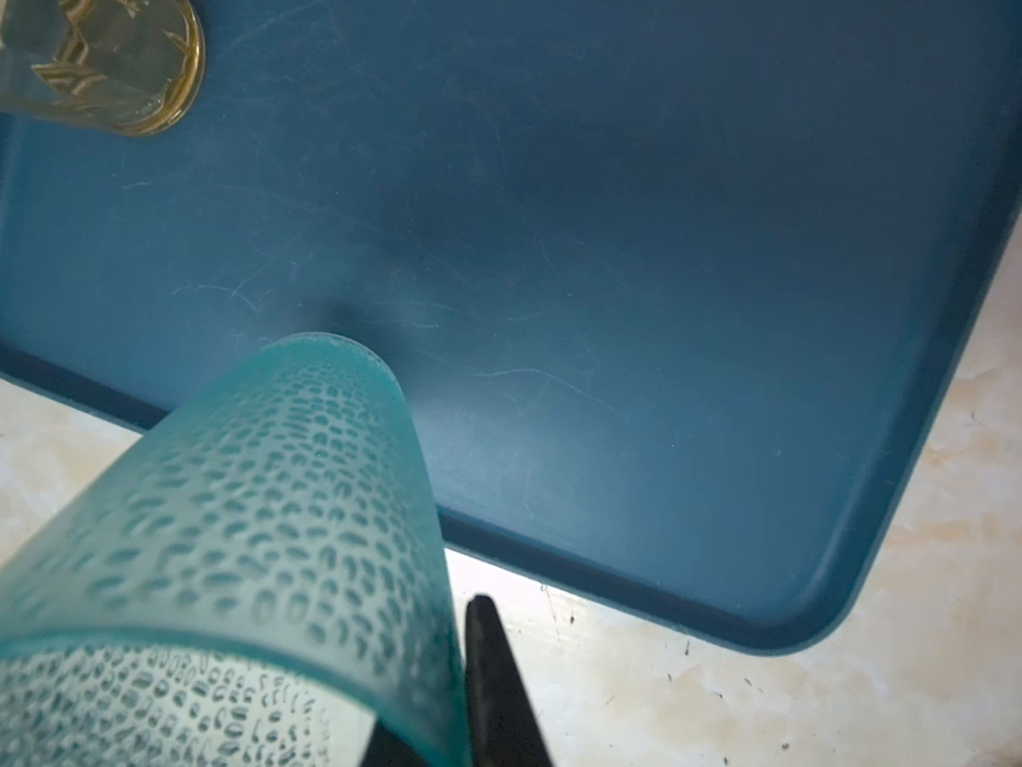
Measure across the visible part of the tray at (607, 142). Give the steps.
Physical size ≈ 30.6 cm
Opposite edges: (206, 34), (973, 319)
Size in pixels = √((973 - 206)² + (319 - 34)²) = 818 px
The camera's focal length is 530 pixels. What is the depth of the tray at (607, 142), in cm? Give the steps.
Distance from the camera = focal length · physical size / size in pixels = 530 · 30.6 / 818 = 19.8 cm
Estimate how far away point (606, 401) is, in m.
0.211
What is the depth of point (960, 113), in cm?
19.6
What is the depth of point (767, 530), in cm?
21.4
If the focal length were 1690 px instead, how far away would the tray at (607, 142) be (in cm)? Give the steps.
Distance from the camera = focal length · physical size / size in pixels = 1690 · 30.6 / 818 = 63.2 cm
